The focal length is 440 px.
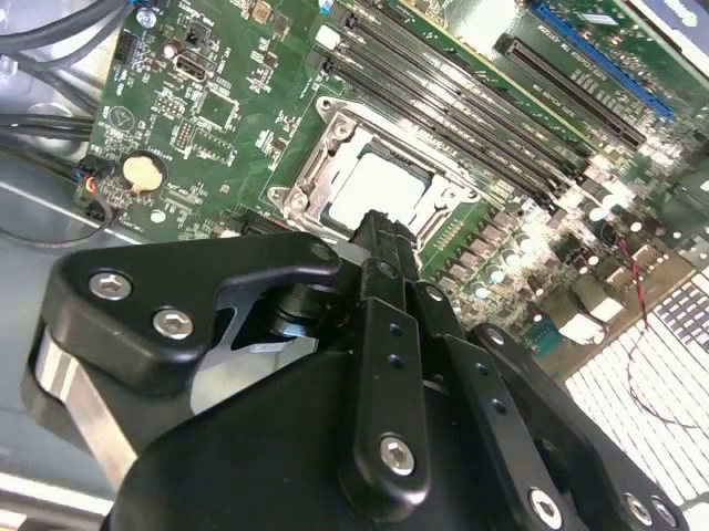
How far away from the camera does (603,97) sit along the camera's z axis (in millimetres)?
217

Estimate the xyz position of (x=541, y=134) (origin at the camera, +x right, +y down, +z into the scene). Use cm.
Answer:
(9.7, -6.7, 22.6)

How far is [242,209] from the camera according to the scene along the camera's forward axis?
24.9 cm

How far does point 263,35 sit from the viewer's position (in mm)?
200

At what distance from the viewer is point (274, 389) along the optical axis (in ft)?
0.24

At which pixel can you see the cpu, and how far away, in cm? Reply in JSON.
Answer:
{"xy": [382, 187], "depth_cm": 23.4}

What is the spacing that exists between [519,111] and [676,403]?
0.17m

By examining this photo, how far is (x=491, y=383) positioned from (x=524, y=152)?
0.580 ft

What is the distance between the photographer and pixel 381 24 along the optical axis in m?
0.19

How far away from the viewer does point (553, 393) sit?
0.337 ft

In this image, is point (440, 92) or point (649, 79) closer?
point (649, 79)

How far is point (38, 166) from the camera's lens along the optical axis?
246mm

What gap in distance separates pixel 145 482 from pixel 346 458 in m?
0.03

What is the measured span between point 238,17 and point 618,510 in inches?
8.58

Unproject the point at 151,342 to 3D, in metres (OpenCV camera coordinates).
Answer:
(-0.030, 0.012, 0.065)

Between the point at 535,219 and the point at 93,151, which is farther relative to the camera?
the point at 535,219

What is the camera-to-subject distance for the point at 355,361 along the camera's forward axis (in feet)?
0.27

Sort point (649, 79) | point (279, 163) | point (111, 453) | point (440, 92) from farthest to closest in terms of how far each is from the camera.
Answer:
point (279, 163) → point (440, 92) → point (649, 79) → point (111, 453)
